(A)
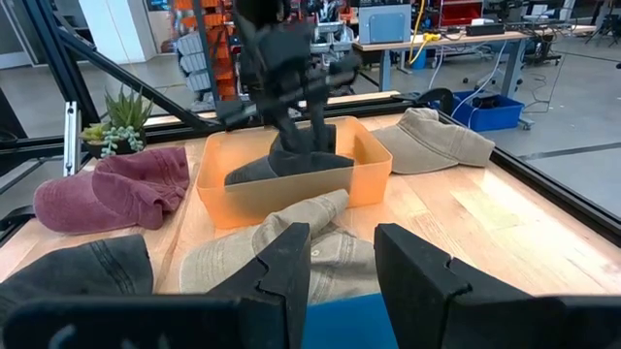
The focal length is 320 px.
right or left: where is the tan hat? Right
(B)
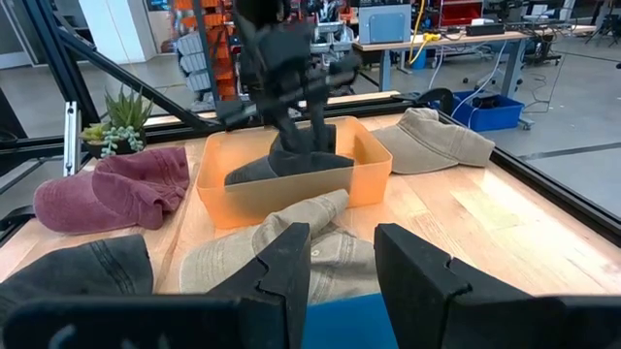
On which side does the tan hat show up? Right
